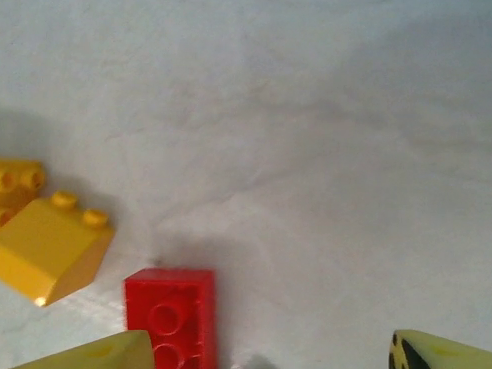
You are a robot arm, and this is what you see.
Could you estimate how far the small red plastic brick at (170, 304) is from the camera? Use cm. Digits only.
14.9
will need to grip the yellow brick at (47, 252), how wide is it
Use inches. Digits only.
1.5
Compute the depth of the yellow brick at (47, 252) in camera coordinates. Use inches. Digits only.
5.9
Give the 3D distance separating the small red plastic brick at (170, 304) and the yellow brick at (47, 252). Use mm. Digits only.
51
